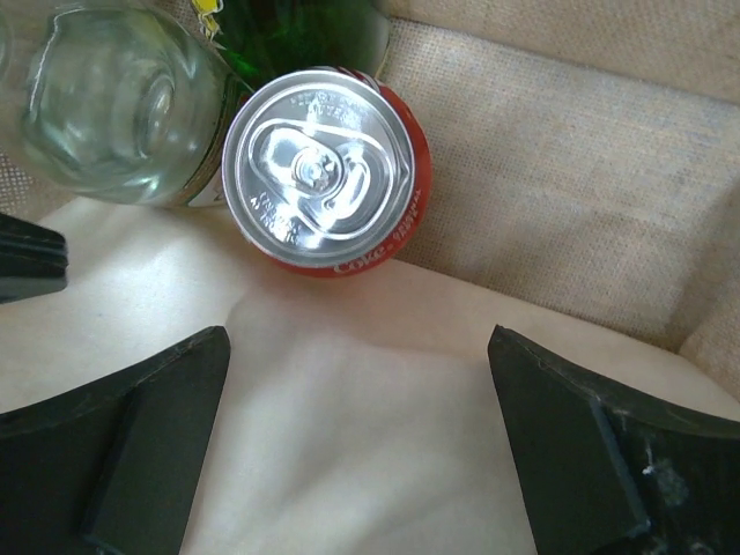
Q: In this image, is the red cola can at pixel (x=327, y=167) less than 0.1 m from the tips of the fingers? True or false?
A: true
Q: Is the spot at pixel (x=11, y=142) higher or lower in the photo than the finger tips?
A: higher
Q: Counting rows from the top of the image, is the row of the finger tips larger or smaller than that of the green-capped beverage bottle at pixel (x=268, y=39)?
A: larger
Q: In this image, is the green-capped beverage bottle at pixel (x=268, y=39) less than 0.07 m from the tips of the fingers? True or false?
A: false
